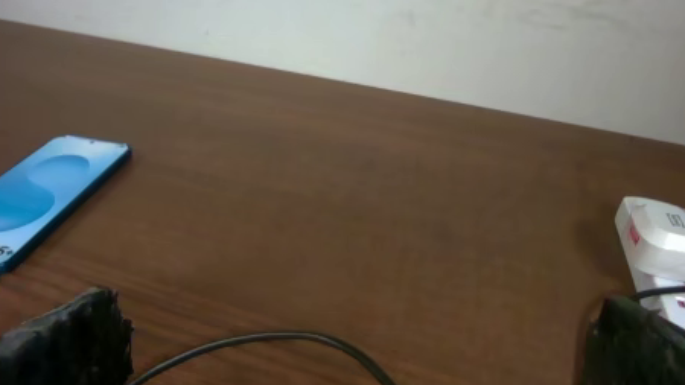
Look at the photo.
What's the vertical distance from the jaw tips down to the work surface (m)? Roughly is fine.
0.18
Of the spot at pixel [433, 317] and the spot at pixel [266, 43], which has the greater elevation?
spot at pixel [266, 43]
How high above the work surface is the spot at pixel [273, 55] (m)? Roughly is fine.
0.02
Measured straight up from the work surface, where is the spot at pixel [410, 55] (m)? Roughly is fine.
0.05
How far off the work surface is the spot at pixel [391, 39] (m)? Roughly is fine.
0.07
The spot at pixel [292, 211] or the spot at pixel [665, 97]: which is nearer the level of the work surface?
spot at pixel [292, 211]
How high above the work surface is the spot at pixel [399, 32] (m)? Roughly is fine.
0.08
